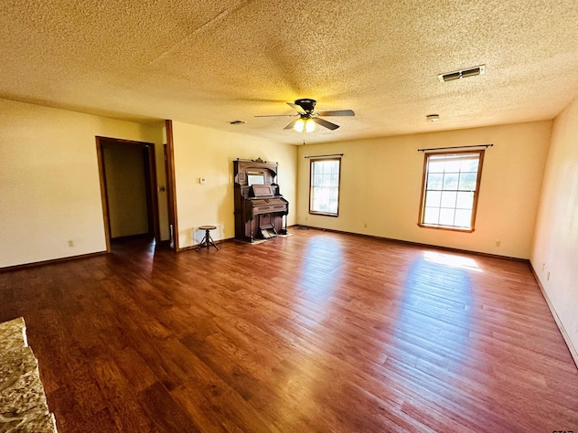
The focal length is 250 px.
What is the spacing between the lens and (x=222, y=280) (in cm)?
336

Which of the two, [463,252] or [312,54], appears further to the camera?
[463,252]

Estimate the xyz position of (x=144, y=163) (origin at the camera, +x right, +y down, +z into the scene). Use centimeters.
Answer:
(-338, -125, 580)

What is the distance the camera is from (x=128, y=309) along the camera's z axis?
2.61 m

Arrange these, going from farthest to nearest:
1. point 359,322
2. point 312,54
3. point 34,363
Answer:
point 359,322 → point 312,54 → point 34,363

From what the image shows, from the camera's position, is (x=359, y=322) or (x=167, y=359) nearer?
(x=167, y=359)

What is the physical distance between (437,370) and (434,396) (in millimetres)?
262

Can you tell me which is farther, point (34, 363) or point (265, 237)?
point (265, 237)

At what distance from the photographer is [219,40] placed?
1860 mm

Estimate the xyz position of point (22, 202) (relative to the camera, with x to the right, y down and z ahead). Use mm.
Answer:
(-3890, -206, 3614)

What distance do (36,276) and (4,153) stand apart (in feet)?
5.76

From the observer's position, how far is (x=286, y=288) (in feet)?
10.3

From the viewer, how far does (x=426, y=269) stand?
12.6ft

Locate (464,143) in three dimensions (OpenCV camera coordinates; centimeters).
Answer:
(330, -137, 462)

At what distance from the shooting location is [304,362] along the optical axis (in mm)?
1872

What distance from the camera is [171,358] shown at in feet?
6.24

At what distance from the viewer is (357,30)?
1705mm

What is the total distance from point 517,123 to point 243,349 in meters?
5.39

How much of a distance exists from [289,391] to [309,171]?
19.5 ft

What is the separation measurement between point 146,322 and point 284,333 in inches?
52.6

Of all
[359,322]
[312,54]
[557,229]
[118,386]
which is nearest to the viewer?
[118,386]

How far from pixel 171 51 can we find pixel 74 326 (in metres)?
2.60

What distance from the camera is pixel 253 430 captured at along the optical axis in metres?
1.35
